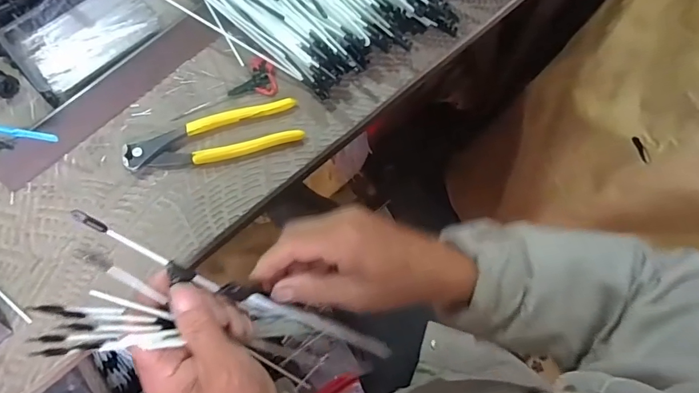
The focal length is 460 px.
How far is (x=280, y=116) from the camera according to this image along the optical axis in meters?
0.44

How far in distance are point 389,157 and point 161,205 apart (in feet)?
2.85

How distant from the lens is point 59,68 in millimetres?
443

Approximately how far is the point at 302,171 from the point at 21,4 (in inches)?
13.78

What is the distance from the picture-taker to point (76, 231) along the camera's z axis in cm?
39.9

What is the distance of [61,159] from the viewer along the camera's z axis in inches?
16.54

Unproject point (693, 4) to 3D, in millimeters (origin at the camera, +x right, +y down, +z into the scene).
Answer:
(439, -248, 602)

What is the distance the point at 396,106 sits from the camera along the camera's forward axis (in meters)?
1.20

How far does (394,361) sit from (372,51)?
366 mm

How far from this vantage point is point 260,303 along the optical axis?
1.019ft

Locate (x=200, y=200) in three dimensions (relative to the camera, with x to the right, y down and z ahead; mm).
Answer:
(-136, 3, 412)

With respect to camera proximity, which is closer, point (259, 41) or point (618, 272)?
point (618, 272)

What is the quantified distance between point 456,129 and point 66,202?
94.8 centimetres

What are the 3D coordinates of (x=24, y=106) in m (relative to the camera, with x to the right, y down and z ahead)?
(-0.327, -0.091, 0.439)

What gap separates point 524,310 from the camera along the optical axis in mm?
337

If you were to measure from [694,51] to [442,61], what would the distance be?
34.8 centimetres

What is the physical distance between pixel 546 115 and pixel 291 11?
50.6cm

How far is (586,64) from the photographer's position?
696mm

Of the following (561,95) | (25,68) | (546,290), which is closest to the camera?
(546,290)

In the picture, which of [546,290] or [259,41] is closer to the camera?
[546,290]

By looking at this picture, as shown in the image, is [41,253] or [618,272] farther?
[41,253]

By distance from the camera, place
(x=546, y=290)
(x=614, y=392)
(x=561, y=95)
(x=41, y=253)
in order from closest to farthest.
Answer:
(x=614, y=392)
(x=546, y=290)
(x=41, y=253)
(x=561, y=95)

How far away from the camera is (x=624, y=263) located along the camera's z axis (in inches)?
14.29
